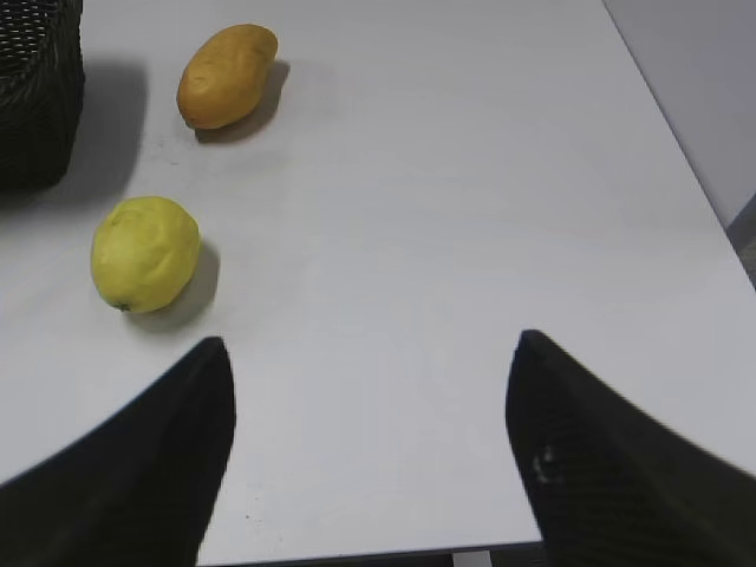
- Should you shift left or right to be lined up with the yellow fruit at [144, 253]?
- left
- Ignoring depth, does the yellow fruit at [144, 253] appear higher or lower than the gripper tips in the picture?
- higher
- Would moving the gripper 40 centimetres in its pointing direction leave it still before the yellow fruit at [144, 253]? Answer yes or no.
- no
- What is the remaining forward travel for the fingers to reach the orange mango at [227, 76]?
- 36.0 centimetres
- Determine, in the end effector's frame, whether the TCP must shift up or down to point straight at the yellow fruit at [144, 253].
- down
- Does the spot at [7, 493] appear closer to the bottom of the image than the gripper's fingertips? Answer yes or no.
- yes
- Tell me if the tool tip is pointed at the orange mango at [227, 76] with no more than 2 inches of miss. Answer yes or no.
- no
